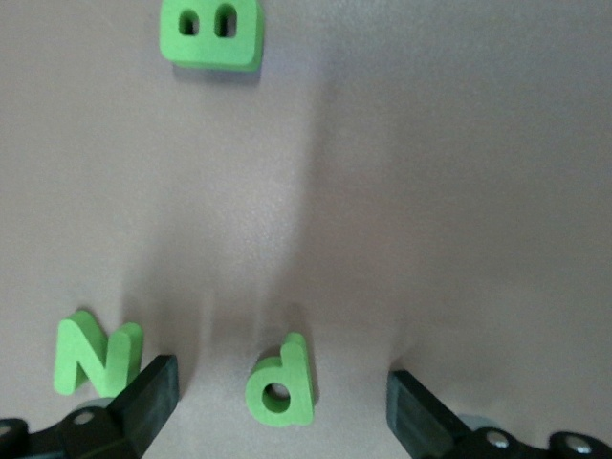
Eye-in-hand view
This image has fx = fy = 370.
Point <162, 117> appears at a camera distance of 5 in.
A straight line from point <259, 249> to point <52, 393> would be 4 in long.
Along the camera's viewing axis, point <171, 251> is 5 in out.
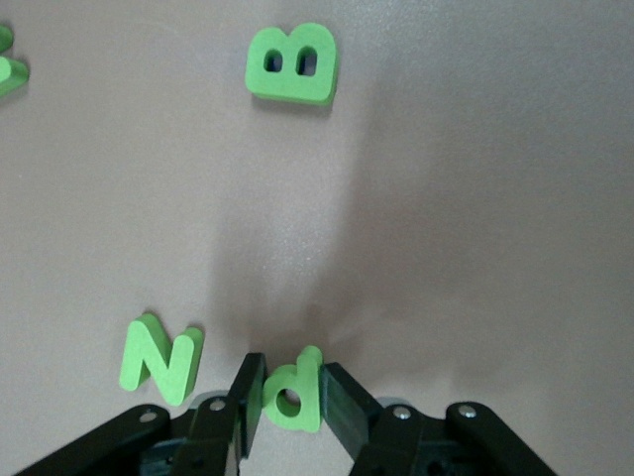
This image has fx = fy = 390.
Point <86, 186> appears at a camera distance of 6 in.
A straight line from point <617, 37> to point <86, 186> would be 8 in long.
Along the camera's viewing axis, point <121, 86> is 6 in out.
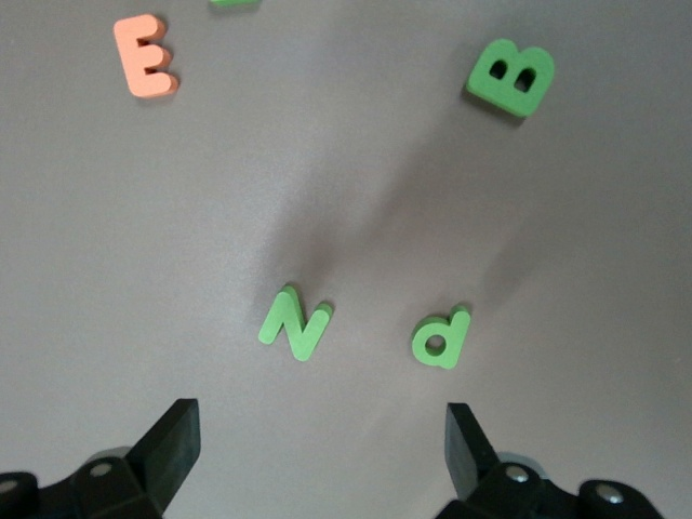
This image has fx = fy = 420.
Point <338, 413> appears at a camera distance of 9 in.
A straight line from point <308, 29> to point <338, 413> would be 8 in long.
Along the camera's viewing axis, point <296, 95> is 7 in out.
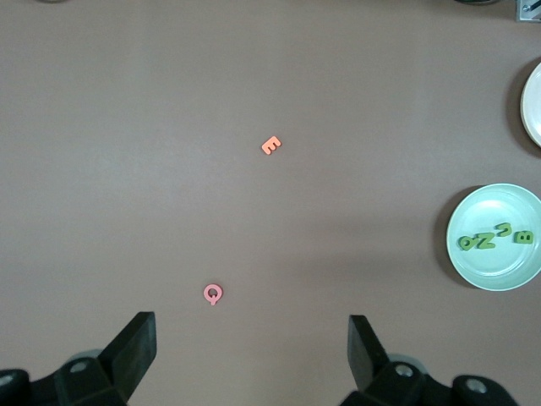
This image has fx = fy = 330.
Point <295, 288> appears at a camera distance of 24 in.
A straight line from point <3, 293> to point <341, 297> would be 25 in long.
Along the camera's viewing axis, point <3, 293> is 24 in out.
